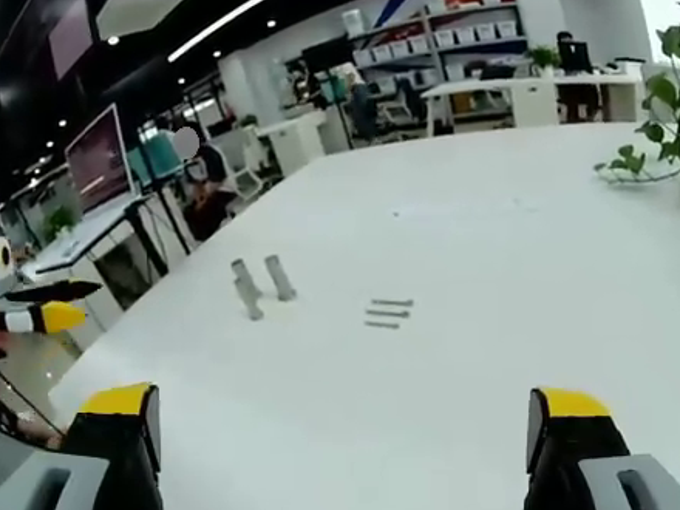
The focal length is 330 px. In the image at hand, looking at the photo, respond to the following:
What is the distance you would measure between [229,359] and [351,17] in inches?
251.00

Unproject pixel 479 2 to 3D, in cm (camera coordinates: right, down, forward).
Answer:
(240.3, -421.8, 388.3)

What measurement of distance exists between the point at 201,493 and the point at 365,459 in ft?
0.489

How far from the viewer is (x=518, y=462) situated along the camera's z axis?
0.173 metres

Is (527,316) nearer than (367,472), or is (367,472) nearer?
(367,472)

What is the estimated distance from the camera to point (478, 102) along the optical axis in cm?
436.0

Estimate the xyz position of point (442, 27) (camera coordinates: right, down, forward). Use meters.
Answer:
(1.801, -3.890, 4.402)

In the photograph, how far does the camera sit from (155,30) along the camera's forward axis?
3.384 meters

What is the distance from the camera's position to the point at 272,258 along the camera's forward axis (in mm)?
426

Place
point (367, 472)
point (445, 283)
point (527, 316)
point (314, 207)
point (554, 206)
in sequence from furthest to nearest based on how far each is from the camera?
point (314, 207) > point (554, 206) > point (445, 283) > point (527, 316) > point (367, 472)

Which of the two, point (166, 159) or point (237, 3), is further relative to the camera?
point (237, 3)

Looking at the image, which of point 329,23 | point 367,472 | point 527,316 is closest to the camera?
point 367,472

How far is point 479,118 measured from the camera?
4.447 meters

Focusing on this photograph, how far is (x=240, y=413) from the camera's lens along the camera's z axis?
0.951 feet

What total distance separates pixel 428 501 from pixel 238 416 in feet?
0.653

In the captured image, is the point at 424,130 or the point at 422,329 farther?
the point at 424,130

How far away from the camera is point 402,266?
0.440m

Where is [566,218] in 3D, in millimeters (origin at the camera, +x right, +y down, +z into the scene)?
(344, -52, 406)

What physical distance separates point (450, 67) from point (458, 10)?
1.094 m

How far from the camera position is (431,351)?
0.976ft

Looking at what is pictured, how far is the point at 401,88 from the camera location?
4.701m

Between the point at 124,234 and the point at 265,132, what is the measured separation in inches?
95.19

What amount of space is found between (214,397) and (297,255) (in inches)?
11.76
